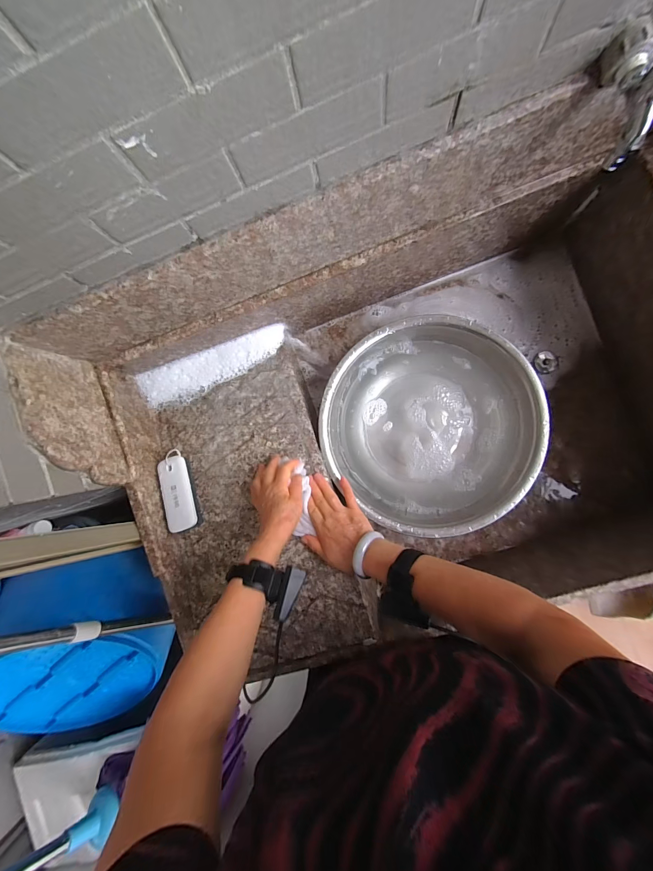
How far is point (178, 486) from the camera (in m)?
0.558
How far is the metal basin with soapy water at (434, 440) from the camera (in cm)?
60.4
